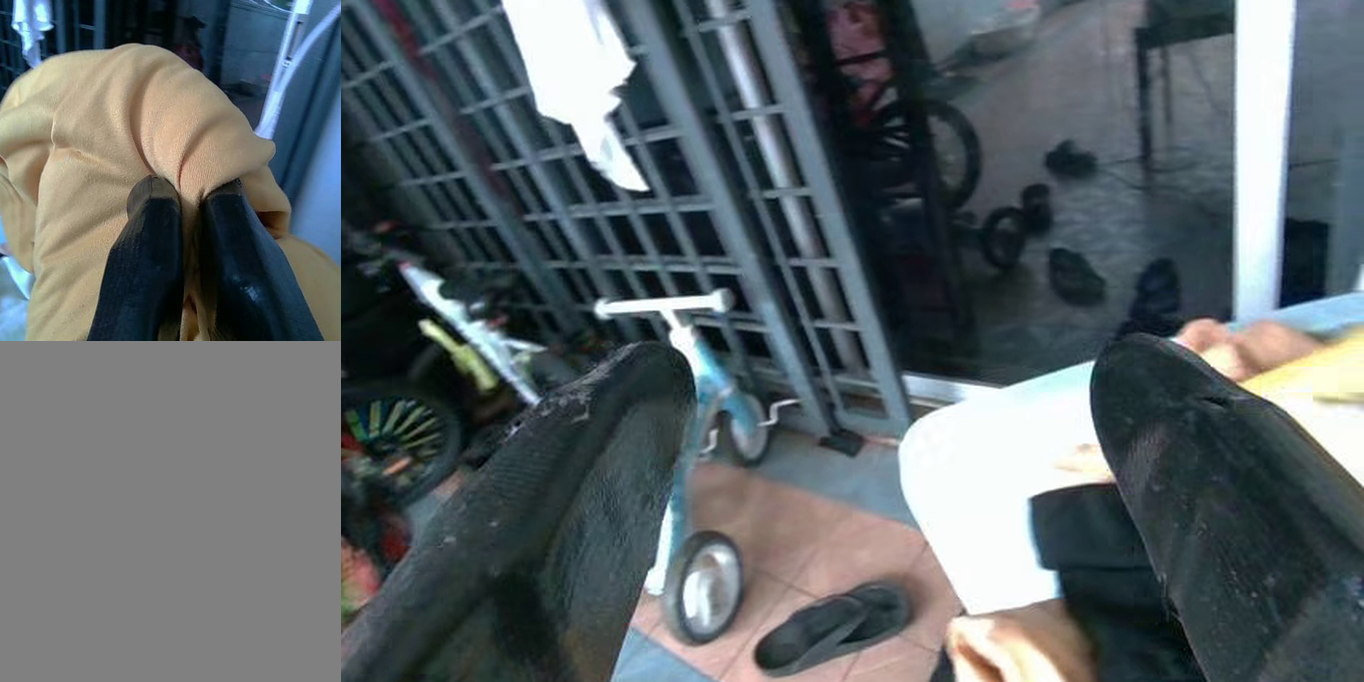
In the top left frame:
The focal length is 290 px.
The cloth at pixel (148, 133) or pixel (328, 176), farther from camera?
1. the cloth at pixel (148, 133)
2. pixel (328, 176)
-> 2
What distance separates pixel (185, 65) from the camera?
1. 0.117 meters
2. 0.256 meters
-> 1
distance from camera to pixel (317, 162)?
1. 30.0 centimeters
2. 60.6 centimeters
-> 2
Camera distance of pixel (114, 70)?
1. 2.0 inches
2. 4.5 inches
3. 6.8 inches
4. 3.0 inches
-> 2
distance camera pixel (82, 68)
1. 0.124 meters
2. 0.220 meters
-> 1
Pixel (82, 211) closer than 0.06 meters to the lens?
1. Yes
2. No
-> 2
